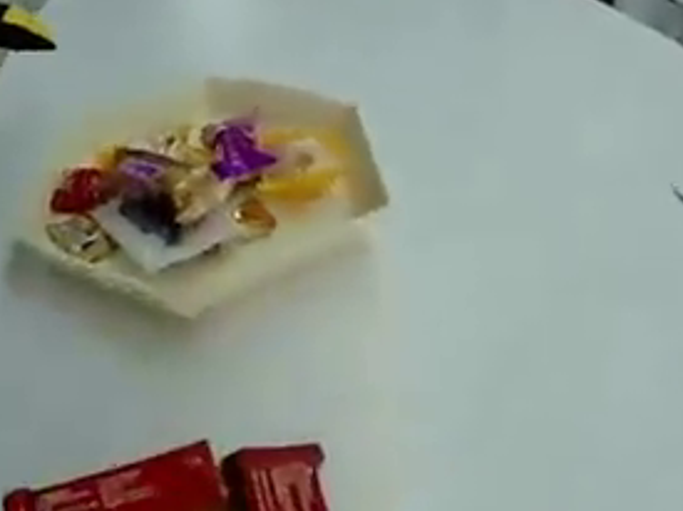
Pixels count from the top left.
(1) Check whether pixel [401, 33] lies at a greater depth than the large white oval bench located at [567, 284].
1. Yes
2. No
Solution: 1
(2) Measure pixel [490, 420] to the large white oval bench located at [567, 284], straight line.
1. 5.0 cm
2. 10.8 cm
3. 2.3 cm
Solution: 2
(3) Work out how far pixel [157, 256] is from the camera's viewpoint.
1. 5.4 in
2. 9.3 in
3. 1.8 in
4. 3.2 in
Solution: 2
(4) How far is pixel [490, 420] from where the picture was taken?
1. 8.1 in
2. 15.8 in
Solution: 1
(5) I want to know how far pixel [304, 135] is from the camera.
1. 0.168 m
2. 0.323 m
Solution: 2
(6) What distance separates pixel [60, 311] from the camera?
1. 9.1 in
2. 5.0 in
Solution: 1
